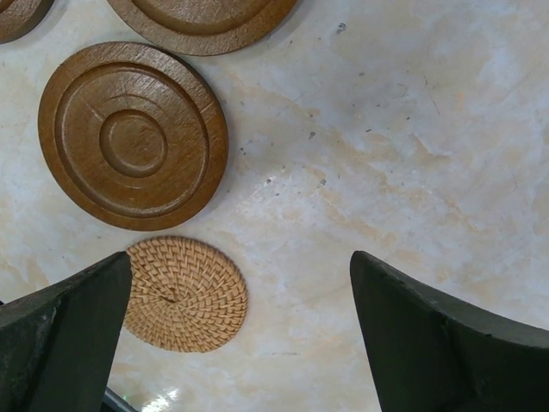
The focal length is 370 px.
Point (x=290, y=367) closer than point (x=540, y=235)? No.
From the camera, how far is point (x=241, y=93)? 207 millimetres.
Report the depth value at point (x=307, y=259). 249 millimetres.
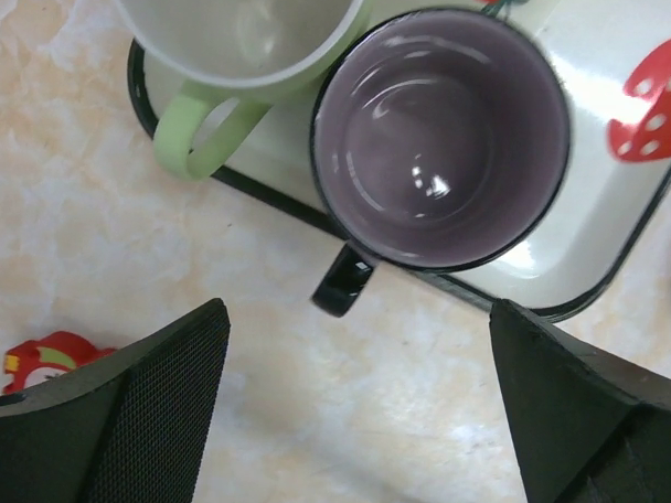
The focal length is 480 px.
Point (x=479, y=210) closer than point (x=572, y=317)? Yes.
From the camera, how far is point (x=82, y=60)? 254 millimetres.
Report the depth value at point (x=556, y=9). 228 millimetres.
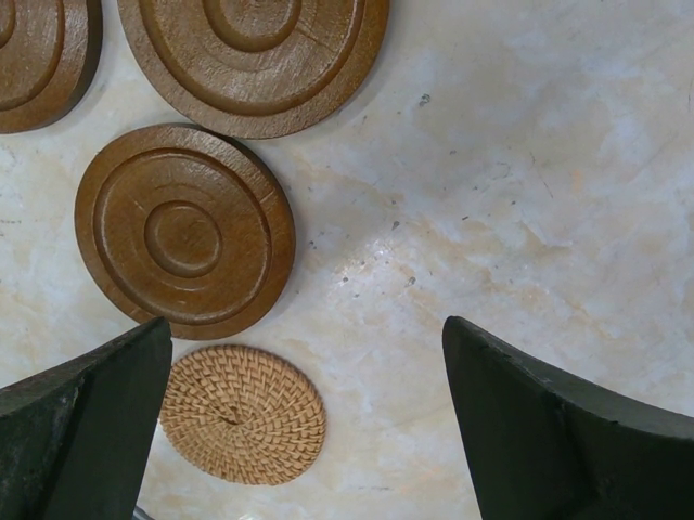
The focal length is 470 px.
Point (x=310, y=170) closer than point (x=236, y=441)? Yes.
From the camera, how far is point (x=184, y=37)? 190 millimetres.
Report the depth value at point (x=554, y=255). 222 millimetres.
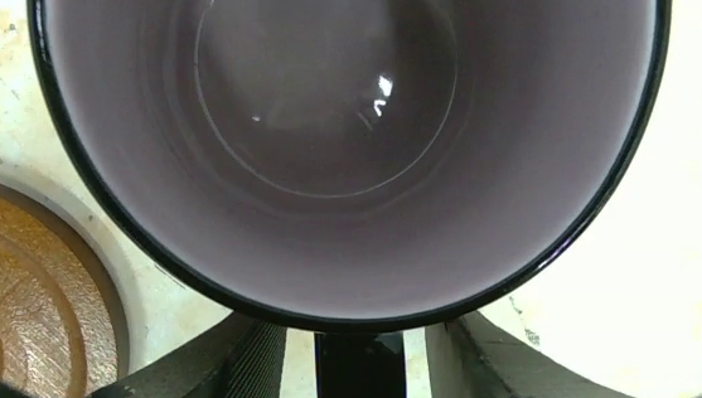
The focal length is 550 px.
Point (x=164, y=121) closer than point (x=228, y=78)? Yes.
From the camera, how far is point (x=287, y=20)? 149 millimetres.
Report the depth value at point (x=657, y=253). 192 millimetres.
